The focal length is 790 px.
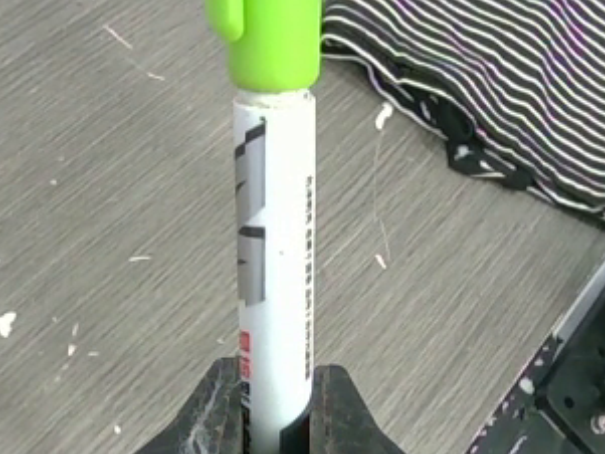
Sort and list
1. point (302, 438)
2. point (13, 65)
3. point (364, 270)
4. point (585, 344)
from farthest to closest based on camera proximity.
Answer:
point (585, 344) → point (364, 270) → point (13, 65) → point (302, 438)

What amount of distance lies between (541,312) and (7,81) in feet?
0.98

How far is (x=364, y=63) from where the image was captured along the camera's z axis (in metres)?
0.43

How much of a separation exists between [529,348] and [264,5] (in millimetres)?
372

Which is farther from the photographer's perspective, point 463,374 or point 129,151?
point 463,374

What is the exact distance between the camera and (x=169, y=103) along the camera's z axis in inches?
15.22

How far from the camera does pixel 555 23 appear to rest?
20.11 inches

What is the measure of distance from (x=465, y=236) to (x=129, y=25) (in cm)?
20.7

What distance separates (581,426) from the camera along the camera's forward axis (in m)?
0.41

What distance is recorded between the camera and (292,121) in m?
0.09

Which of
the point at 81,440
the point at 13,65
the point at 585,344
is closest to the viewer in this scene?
the point at 81,440

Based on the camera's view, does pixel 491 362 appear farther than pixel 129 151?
Yes

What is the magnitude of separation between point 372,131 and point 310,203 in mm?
338

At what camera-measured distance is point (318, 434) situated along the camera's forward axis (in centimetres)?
10.5

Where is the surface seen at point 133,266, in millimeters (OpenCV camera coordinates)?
(-75, 18, 348)

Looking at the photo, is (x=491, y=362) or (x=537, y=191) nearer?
(x=491, y=362)

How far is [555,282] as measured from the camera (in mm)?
451

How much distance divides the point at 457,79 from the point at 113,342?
0.781ft

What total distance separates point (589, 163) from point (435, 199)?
0.12m

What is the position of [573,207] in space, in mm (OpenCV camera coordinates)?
(159, -11, 468)

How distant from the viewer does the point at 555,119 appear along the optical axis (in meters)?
0.48

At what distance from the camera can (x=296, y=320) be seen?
0.10m

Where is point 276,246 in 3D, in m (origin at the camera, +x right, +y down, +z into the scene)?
(-0.003, 0.003, 0.099)
